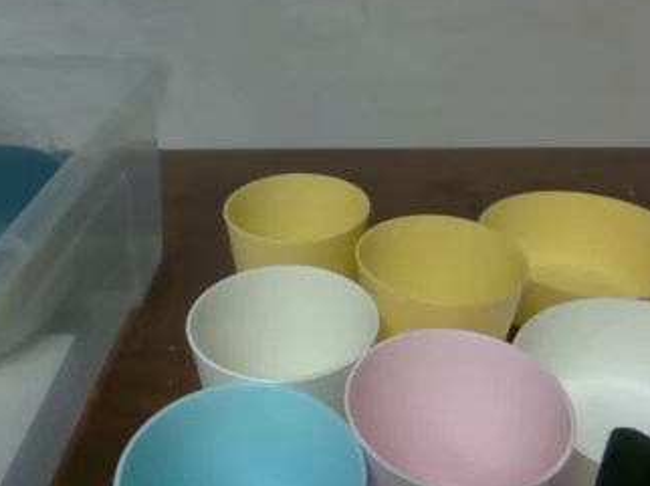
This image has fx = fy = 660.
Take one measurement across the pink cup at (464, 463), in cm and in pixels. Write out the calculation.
Physical size ≈ 6.2 cm
Opposite edges: (369, 476), (569, 450)
Apparent size = √((569 − 369)² + (476 − 450)²) = 202 px
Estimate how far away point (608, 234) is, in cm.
41.7
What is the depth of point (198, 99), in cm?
60.6
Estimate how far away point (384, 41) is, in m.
0.566
